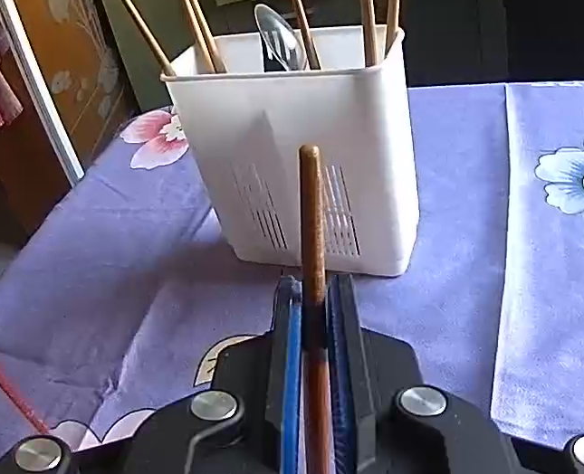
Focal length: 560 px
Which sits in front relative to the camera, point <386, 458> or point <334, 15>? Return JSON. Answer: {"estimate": "point <386, 458>"}
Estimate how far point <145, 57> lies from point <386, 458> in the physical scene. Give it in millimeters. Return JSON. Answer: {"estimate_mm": 1956}
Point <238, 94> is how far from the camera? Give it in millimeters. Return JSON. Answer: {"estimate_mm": 310}
